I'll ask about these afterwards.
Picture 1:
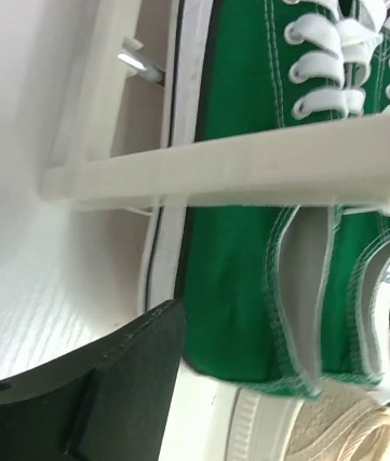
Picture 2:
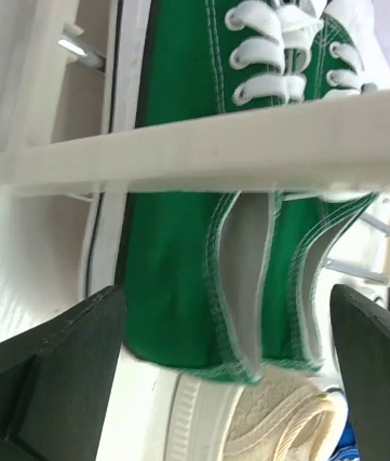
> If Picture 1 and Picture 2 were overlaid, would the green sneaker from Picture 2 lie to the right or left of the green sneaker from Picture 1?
Left.
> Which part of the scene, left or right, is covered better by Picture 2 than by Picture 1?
Right.
